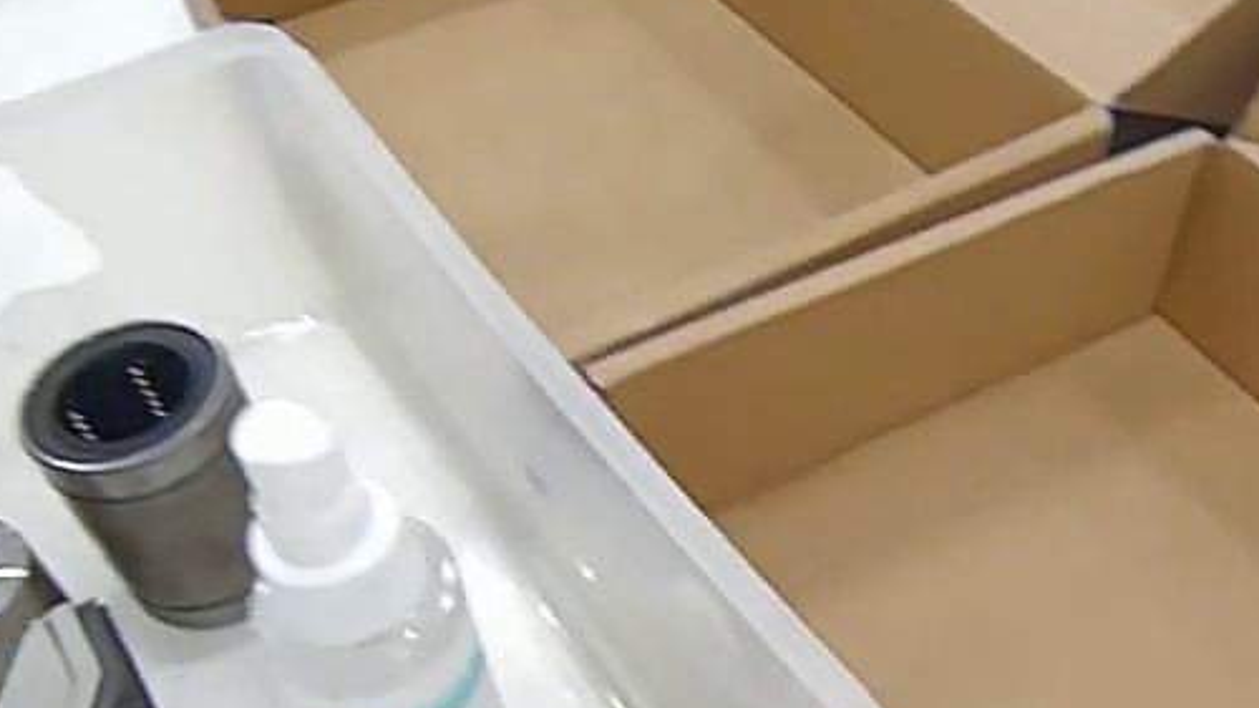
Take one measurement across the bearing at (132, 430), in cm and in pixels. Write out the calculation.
True size ≈ 7.5 cm
Edges: (127, 324), (143, 608)
Apparent size = √((143 - 127)² + (608 - 324)²) = 284 px
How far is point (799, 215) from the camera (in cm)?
44.1
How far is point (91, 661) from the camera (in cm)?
10.4
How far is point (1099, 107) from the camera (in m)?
0.374
